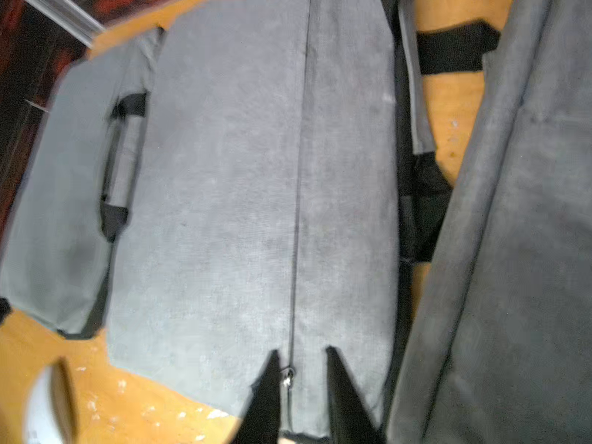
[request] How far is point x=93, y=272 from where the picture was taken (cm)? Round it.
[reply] Its depth is about 25 centimetres.
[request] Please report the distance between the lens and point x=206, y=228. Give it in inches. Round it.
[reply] The camera is 8 inches from point x=206, y=228.
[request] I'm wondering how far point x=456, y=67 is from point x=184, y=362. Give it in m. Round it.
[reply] Approximately 0.28 metres.
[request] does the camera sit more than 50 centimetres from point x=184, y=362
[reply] no
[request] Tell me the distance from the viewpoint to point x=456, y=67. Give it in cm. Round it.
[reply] It's about 18 centimetres away.
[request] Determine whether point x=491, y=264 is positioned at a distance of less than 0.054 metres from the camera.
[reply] no
